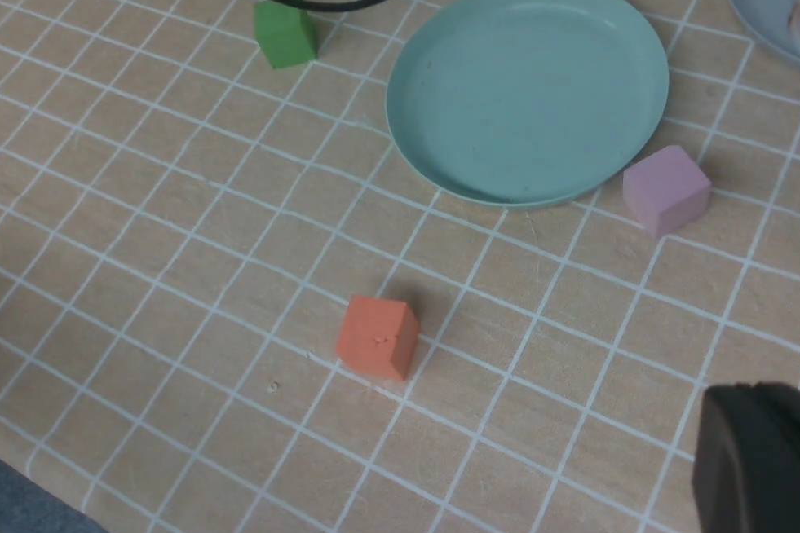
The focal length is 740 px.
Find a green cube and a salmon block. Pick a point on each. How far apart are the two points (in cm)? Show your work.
Green cube: pixel (286, 36), depth ≈ 53.2 cm
Salmon block: pixel (377, 341), depth ≈ 40.9 cm
Offset in the image plane ≈ 22.1 cm
Depth offset = 53.2 - 40.9 = 12.3 cm
Total distance = √(offset in the image plane² + depth offset²) = √(22.1² + 12.3²) = 25.3 cm
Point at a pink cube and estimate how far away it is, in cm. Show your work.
Position in the image: (666, 187)
Opposite edges: (631, 210), (700, 171)
Apparent size = √((700 - 631)² + (210 - 171)²) = 79 px
Actual size ≈ 4.5 cm
Depth = focal length × actual size / apparent size = 740 × 4.5 / 79 = 42.2 cm
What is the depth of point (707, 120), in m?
0.47
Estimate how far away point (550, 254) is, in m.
0.45
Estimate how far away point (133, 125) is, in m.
0.56
